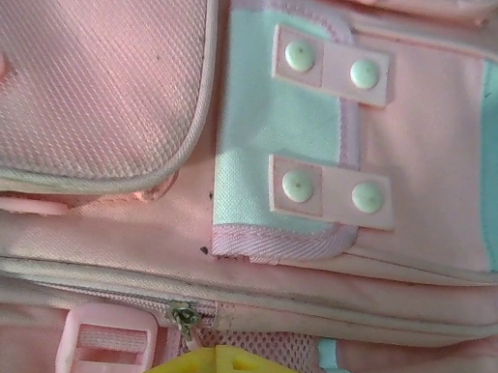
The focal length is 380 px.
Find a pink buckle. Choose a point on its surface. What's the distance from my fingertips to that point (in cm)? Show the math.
Where the fingertips would meet: pixel (214, 368), depth ≈ 9.3 cm
Pink buckle: pixel (107, 341), depth ≈ 13.2 cm
Ahead = object depth - fingertip depth = 13.2 - 9.3 = 3.9 cm
Right of the fingertips ≈ -3.6 cm
Down from the fingertips ≈ 0.5 cm
Distance = √(ahead² + right² + down²) = √(3.9² + (-3.6)² + 0.5²) = 5.3 cm
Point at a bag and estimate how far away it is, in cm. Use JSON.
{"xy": [269, 174], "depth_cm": 14.7}
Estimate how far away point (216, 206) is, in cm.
14.5
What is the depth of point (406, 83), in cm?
18.5
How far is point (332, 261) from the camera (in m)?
0.150
